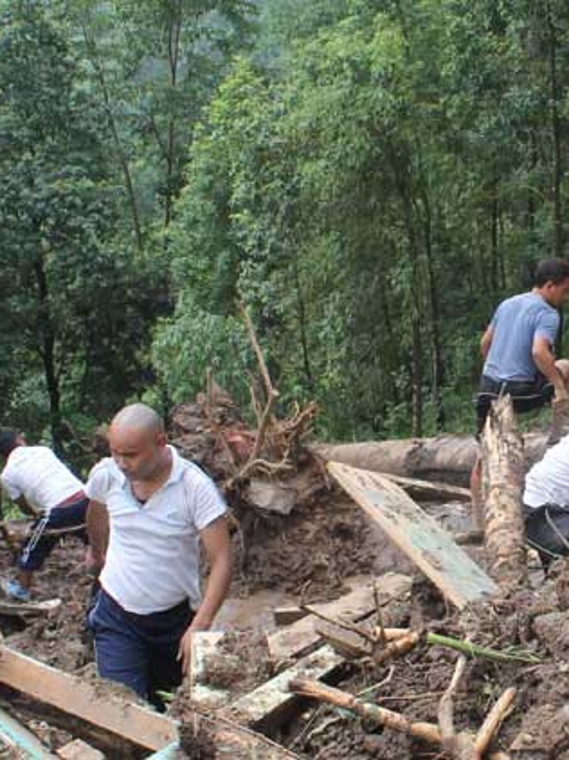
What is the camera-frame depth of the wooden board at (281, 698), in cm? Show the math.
Edge pixels: (240, 723), (344, 657)
Actual size across the line of sight ≈ 41.1 cm
Size in the image = √((344 - 240)² + (723 - 657)²) = 123 px
Focal length ≈ 1000 px
Depth = focal length × actual size / size in the image = 1000 × 41.1 / 123 = 334.1 cm
